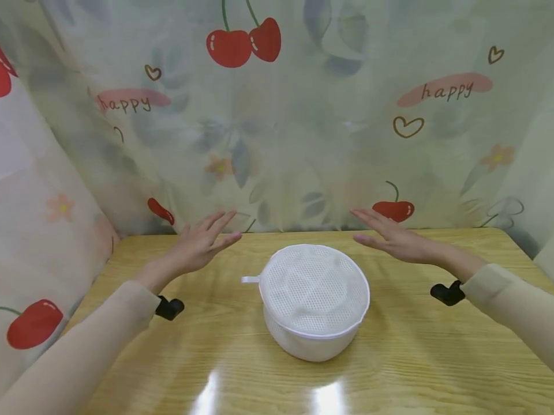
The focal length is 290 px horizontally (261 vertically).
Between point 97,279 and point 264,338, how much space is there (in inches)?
16.98

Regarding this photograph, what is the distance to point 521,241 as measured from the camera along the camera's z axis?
0.740 meters

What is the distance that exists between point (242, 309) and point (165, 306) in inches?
7.71

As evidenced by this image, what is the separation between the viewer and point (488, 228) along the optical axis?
75.6 centimetres

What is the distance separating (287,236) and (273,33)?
0.497m

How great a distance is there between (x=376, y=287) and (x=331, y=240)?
0.561ft

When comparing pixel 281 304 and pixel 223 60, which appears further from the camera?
pixel 223 60

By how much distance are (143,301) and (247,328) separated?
0.797 feet

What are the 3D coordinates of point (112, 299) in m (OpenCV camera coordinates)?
(-0.218, 0.135, 0.373)

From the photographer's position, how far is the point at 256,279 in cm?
49.1

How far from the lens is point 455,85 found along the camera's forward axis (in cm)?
51.9

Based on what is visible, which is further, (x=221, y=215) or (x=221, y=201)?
(x=221, y=201)

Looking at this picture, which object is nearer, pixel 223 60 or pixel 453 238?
pixel 223 60

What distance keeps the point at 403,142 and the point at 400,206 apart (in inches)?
7.52

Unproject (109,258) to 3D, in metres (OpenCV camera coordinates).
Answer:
(-0.427, 0.146, 0.718)

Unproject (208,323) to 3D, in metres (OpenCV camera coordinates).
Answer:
(-0.135, 0.255, 0.564)

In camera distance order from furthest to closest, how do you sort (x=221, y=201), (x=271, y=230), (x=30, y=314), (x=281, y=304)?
(x=271, y=230), (x=221, y=201), (x=30, y=314), (x=281, y=304)

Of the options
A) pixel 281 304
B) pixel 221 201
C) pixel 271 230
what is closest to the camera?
pixel 281 304

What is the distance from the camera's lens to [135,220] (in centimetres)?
77.1

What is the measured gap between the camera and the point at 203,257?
472mm

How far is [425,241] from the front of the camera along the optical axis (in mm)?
443

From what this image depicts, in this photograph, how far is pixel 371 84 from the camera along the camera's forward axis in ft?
1.724

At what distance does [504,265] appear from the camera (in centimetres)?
67.4
